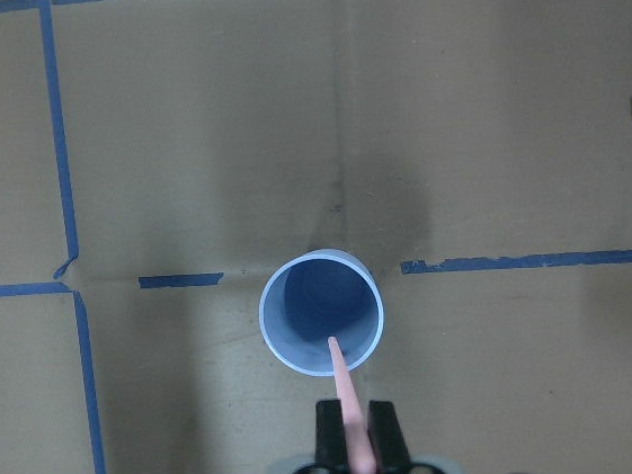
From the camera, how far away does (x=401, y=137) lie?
413 mm

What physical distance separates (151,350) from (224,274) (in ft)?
0.316

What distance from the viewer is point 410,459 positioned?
0.122 metres

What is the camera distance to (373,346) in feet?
1.072

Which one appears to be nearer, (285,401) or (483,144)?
(483,144)

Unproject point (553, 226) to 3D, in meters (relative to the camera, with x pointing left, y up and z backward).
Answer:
(-0.187, 0.008, -0.408)

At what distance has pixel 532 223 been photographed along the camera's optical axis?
1.344ft

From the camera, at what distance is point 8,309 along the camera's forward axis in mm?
466

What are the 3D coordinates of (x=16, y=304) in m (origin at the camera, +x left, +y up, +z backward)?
(0.267, -0.060, -0.464)

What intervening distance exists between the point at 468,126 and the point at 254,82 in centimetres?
17.3

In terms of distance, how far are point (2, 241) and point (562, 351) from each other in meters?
0.485

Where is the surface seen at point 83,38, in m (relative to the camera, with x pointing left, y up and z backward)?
(0.191, 0.164, -0.431)

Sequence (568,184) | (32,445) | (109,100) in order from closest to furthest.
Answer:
(568,184) → (109,100) → (32,445)

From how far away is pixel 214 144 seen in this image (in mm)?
430

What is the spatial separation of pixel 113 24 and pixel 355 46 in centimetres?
19.9

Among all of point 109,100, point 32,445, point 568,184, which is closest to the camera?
point 568,184

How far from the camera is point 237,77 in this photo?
422 millimetres

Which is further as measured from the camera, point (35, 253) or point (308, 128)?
point (35, 253)

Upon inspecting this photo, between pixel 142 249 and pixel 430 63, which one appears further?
pixel 142 249

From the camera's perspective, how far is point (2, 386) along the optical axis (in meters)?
0.475

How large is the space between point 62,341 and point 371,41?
1.210ft

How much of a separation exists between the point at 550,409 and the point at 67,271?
426 mm

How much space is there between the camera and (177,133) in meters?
0.432
